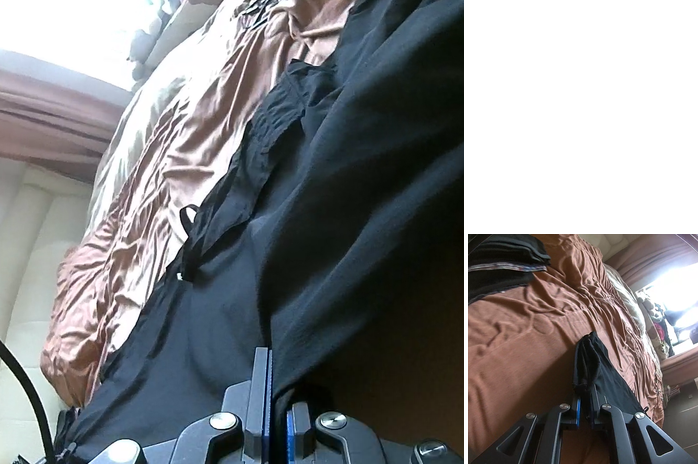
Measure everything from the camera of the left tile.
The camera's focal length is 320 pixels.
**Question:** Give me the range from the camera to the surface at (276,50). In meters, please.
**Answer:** Roughly 0.391 m.

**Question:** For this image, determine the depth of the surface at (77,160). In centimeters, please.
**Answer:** Close to 166.6 cm.

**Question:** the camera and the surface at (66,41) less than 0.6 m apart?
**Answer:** No.

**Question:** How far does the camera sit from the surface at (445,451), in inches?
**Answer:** That's 2.0 in.

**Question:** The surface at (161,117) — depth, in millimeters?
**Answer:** It's roughly 905 mm from the lens.

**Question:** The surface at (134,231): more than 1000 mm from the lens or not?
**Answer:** No.

